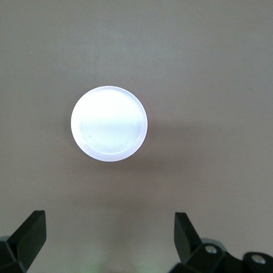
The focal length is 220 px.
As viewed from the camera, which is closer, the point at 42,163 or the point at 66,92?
the point at 66,92

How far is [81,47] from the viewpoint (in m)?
0.506

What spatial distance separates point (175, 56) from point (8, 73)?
0.401 metres

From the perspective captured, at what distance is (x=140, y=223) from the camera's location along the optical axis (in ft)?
2.009

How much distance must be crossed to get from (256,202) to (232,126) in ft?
0.743

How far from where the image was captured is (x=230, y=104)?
1.794 feet

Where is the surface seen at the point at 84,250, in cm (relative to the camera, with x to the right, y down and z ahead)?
(-15.0, 33.2, 62.8)

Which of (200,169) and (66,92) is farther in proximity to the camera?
(200,169)

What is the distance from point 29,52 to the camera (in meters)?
0.504

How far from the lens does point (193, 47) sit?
1.689 feet

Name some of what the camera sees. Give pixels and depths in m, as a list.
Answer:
- pink plate [108,123]: 0.544 m

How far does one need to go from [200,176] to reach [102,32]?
43.1 centimetres

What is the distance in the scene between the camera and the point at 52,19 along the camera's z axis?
49.1cm

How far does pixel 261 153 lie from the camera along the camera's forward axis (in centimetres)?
57.8

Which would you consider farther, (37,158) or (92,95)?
(37,158)

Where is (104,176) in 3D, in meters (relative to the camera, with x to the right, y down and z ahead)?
(-0.085, 0.106, 0.579)

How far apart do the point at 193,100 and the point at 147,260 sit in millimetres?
473

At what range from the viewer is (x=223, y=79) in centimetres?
53.3
